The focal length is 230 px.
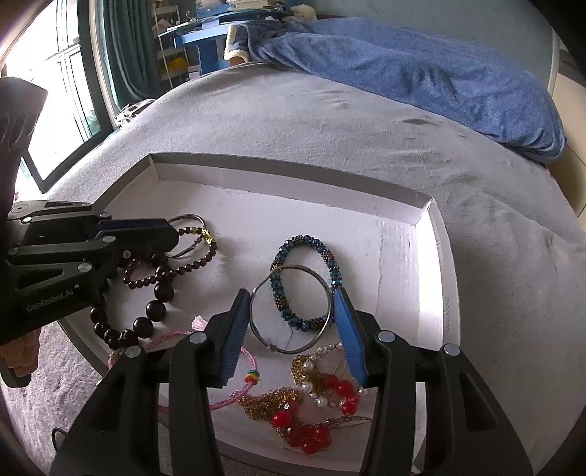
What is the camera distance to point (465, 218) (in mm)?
194

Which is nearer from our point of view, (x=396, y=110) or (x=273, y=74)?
(x=396, y=110)

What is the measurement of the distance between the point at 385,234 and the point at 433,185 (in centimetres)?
13.0

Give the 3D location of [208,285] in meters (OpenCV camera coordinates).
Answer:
(-0.055, 0.030, 0.145)

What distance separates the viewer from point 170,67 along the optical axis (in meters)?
1.31

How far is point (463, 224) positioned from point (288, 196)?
0.19 meters

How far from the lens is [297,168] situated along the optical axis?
0.17 m

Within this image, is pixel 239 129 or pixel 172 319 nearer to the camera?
pixel 172 319

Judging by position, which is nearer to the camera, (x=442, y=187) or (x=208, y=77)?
(x=442, y=187)

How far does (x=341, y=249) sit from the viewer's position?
16.2 cm

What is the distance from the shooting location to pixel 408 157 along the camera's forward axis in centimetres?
26.8

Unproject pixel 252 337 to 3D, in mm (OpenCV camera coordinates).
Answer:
(-22, 57, 123)

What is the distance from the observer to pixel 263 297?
0.14 m

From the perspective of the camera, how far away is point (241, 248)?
0.541 feet

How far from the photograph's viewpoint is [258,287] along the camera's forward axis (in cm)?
14.4

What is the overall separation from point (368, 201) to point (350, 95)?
18.42 inches

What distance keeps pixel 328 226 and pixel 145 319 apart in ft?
0.49
